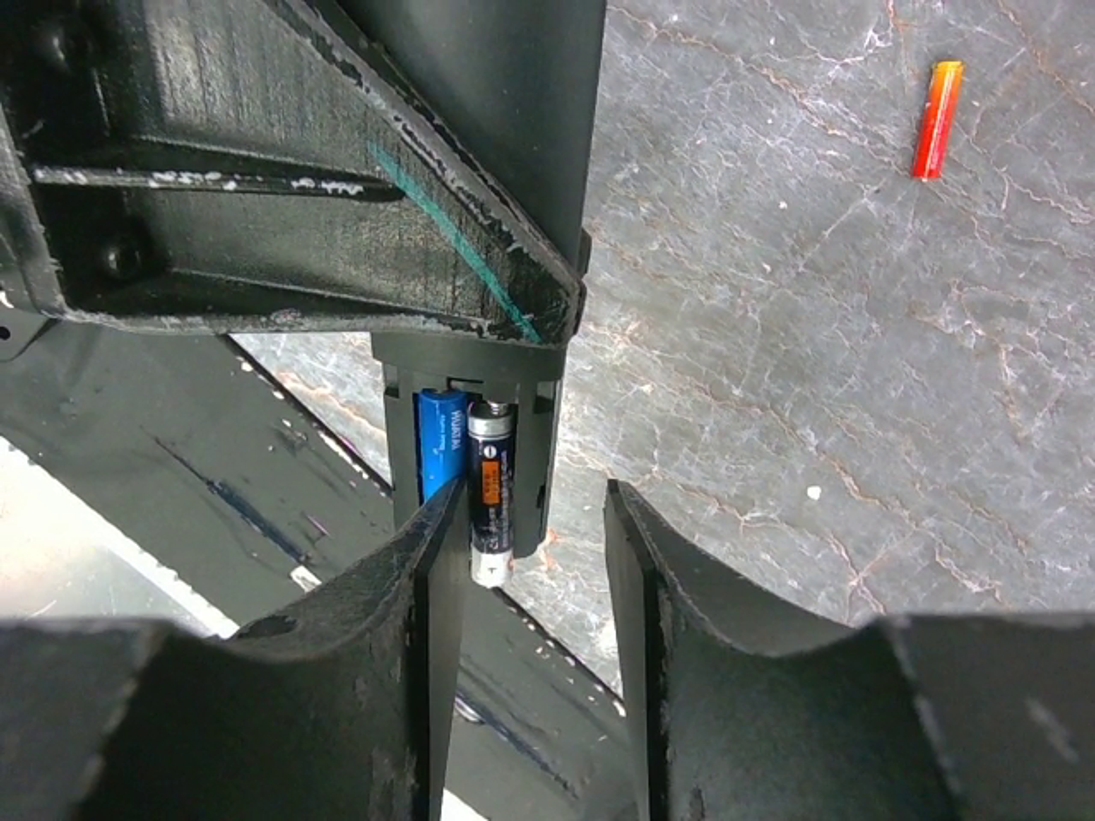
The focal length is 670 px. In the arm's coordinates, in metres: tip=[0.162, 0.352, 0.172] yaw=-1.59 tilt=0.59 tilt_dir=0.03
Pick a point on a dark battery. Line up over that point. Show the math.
Dark battery: at (491, 488)
Where the gripper would land: (534, 492)
Offset right in the picture ≈ -0.009 m
Offset up in the picture ≈ 0.002 m
Picture right, in the arm's axes = (cos(yaw), sin(yaw)) = (cos(-1.59), sin(-1.59)) = (-0.019, -1.000)
Picture up, in the arm's axes = (-sin(yaw), cos(yaw)) = (1.000, -0.019)
Move = offset right · picture right + offset up · picture up = -0.009 · (-0.019, -1.000) + 0.002 · (1.000, -0.019) = (0.002, 0.009) m
Goal = tip + move = (0.162, 0.352) + (0.002, 0.009) = (0.164, 0.361) m
Length of the move = √(0.002² + 0.009²) = 0.009 m
Already lined up (within 0.02 m)? 0.009 < 0.02, so yes
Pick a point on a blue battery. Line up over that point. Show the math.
Blue battery: at (443, 448)
Where the gripper would land: (534, 492)
Offset right in the picture ≈ -0.018 m
Offset up in the picture ≈ 0.012 m
Picture right, in the arm's axes = (cos(yaw), sin(yaw)) = (cos(-1.59), sin(-1.59)) = (-0.019, -1.000)
Picture up, in the arm's axes = (-sin(yaw), cos(yaw)) = (1.000, -0.019)
Move = offset right · picture right + offset up · picture up = -0.018 · (-0.019, -1.000) + 0.012 · (1.000, -0.019) = (0.012, 0.018) m
Goal = tip + move = (0.162, 0.352) + (0.012, 0.018) = (0.174, 0.370) m
Length of the move = √(0.012² + 0.018²) = 0.022 m
Already lined up (within 0.02 m)? 0.022 ≥ 0.02, so no
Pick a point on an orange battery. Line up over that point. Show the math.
Orange battery: at (936, 118)
Where the gripper would land: (534, 492)
Offset right in the picture ≈ 0.154 m
Offset up in the picture ≈ 0.095 m
Picture right, in the arm's axes = (cos(yaw), sin(yaw)) = (cos(-1.59), sin(-1.59)) = (-0.019, -1.000)
Picture up, in the arm's axes = (-sin(yaw), cos(yaw)) = (1.000, -0.019)
Move = offset right · picture right + offset up · picture up = 0.154 · (-0.019, -1.000) + 0.095 · (1.000, -0.019) = (0.092, -0.156) m
Goal = tip + move = (0.162, 0.352) + (0.092, -0.156) = (0.254, 0.196) m
Length of the move = √(0.092² + (-0.156)²) = 0.181 m
Already lined up (within 0.02 m)? 0.181 ≥ 0.02, so no
